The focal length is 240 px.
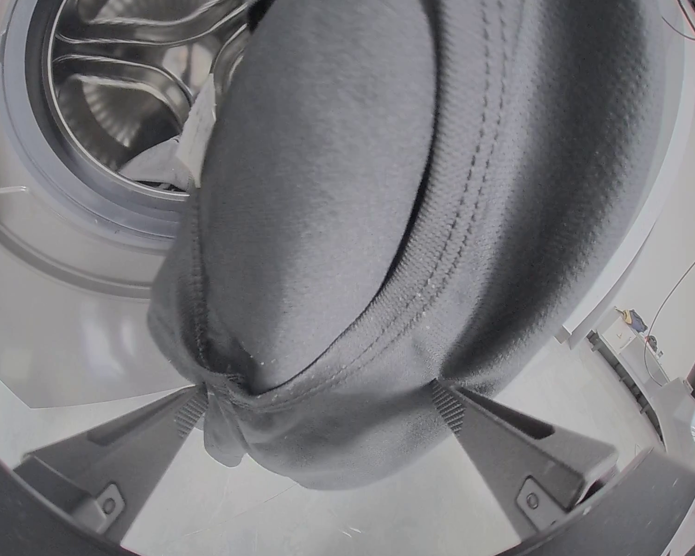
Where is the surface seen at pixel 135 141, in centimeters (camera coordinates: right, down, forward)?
(-37.5, -24.7, 29.1)

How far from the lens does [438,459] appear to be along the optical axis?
0.452 meters

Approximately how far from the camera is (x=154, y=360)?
25.1 cm

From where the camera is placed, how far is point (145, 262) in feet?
0.573

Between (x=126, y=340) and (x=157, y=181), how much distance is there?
209 millimetres

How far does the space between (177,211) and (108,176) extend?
84mm

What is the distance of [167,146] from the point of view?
25.3cm

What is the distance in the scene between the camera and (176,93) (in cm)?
26.8

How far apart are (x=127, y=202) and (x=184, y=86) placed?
275 mm

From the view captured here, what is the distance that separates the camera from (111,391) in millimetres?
234

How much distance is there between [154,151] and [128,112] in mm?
142

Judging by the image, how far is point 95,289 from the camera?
0.148m

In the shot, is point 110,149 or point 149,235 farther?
point 110,149

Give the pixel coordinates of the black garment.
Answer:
(353,189)

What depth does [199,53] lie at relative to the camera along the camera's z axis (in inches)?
9.63

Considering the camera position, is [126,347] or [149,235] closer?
[149,235]

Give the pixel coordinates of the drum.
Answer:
(122, 77)

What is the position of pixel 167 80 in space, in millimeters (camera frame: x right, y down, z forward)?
(-280, -318, 245)
